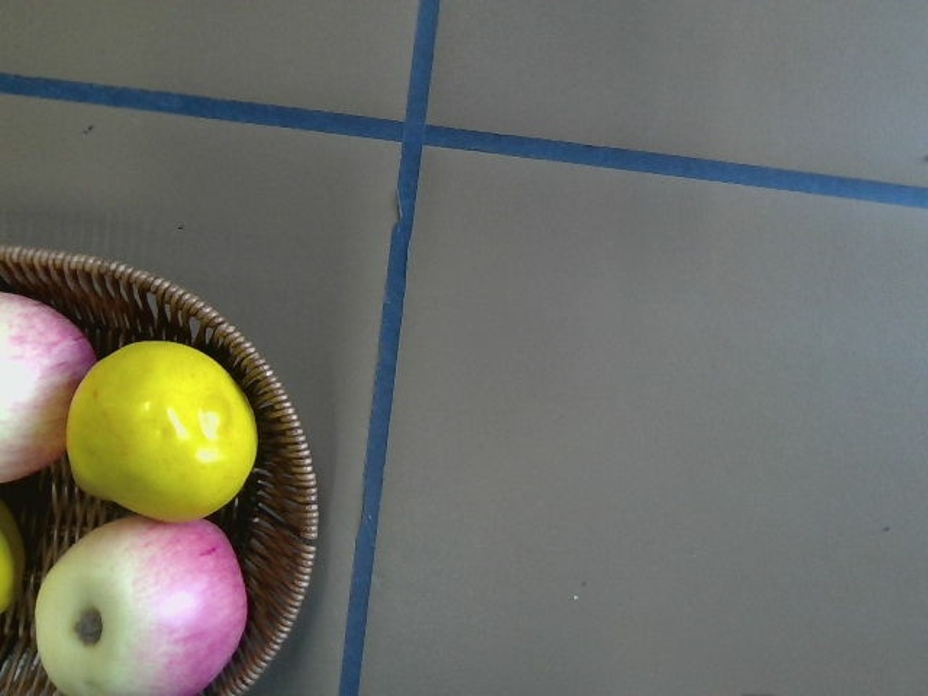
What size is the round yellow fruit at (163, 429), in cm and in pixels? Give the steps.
Real size ≈ 7.4 cm
Edges: (76, 394), (252, 466)
Apparent size = sqrt((252 - 76)^2 + (466 - 394)^2) = 190 px
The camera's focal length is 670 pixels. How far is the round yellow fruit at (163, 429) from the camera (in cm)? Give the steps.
Distance from the camera = focal length * real size / apparent size = 670 * 7.4 / 190 = 26.1 cm
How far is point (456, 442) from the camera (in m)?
0.35
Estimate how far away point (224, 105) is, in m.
0.33
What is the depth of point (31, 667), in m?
0.33
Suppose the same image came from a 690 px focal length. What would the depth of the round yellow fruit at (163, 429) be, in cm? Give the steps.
Distance from the camera = focal length * real size / apparent size = 690 * 7.4 / 190 = 26.9 cm
